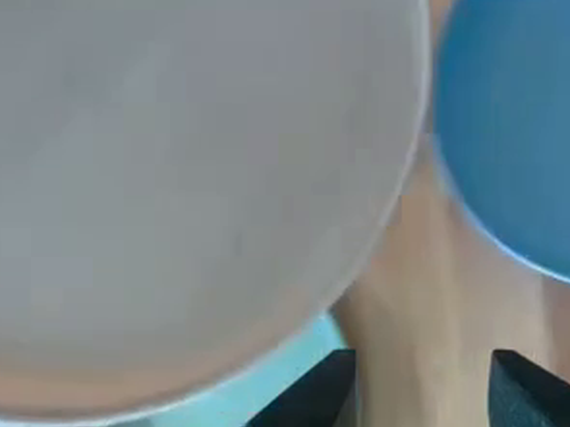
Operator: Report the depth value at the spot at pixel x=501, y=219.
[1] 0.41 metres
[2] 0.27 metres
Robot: 2
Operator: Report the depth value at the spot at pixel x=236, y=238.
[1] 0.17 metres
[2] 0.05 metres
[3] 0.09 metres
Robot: 1
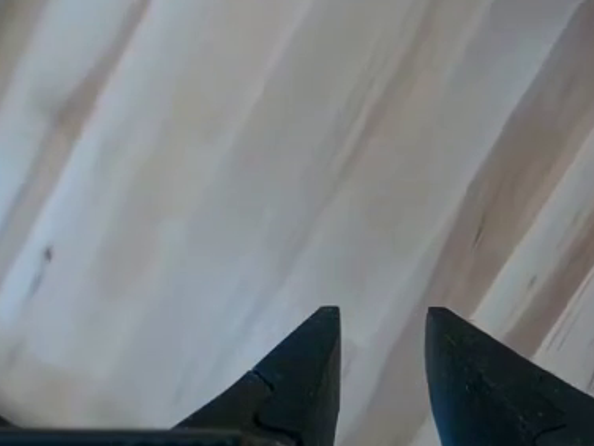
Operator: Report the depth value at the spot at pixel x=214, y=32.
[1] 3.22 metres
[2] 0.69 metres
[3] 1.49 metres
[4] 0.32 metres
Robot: 4
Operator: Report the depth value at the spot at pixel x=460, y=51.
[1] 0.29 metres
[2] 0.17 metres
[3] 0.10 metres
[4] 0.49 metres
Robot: 1
